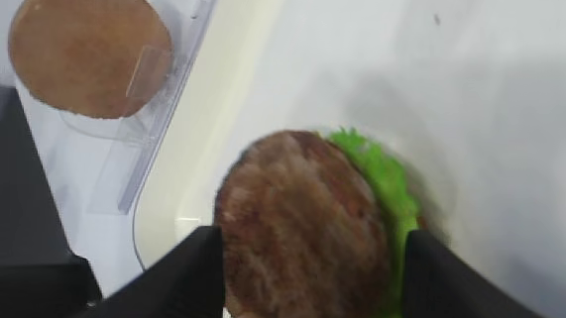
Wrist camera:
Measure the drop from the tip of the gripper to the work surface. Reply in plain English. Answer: I'd estimate 7.5 cm.
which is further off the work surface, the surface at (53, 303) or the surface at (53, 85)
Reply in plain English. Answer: It's the surface at (53, 85).
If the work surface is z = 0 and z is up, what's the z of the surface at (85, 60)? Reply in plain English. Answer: It's 5.5 cm up.
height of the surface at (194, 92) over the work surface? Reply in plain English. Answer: It's 1.7 cm up.
